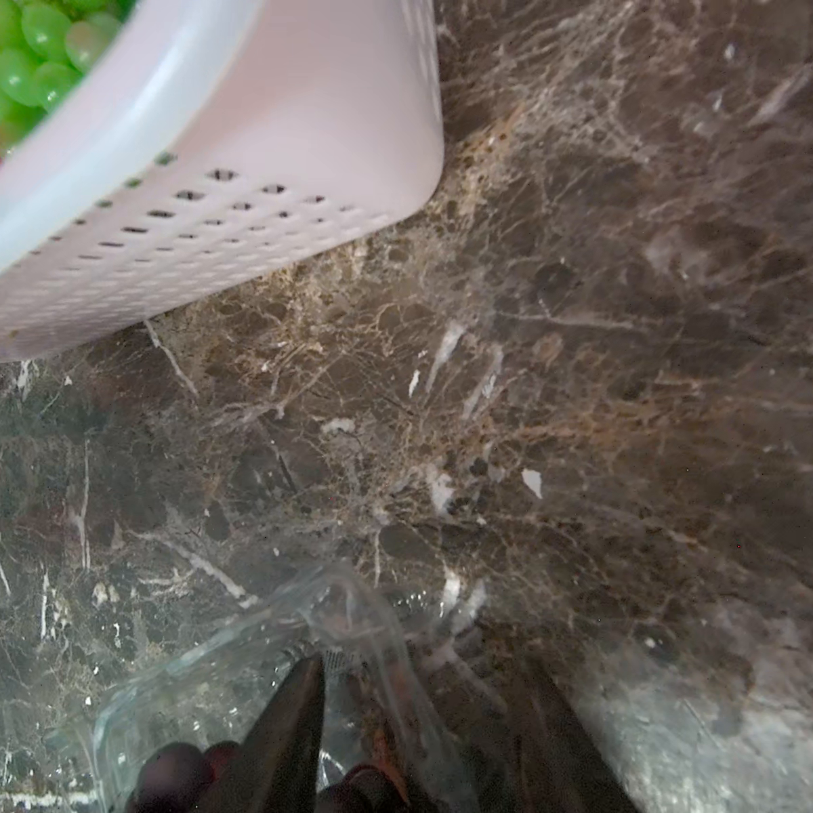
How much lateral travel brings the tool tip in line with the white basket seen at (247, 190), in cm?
Estimate: 3.6 cm to the left.
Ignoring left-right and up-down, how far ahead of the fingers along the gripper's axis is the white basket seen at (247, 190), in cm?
Roughly 4.6 cm.
